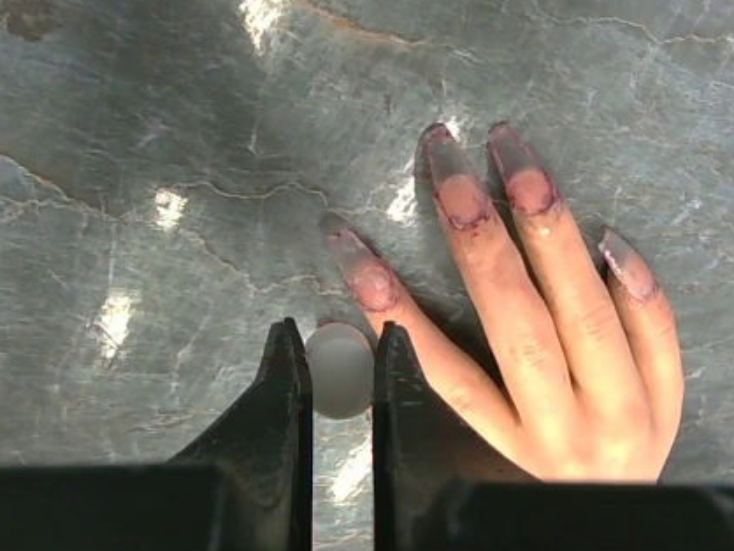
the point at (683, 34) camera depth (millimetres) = 165
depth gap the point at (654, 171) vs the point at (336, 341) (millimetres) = 52
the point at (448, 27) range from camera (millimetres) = 143
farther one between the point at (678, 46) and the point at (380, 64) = point at (678, 46)
